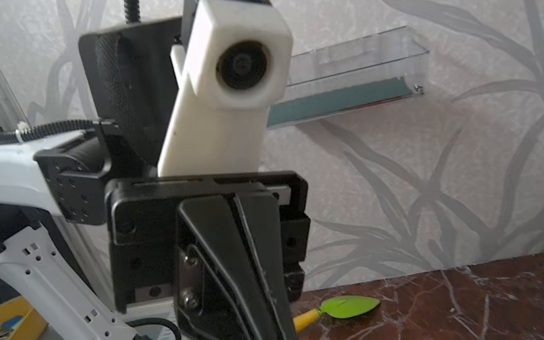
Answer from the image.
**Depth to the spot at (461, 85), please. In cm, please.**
60.3

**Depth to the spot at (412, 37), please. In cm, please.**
56.4

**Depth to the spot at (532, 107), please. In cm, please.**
59.9

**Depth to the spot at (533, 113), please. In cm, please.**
60.2

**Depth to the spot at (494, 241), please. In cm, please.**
68.4

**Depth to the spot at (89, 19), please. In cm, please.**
63.1

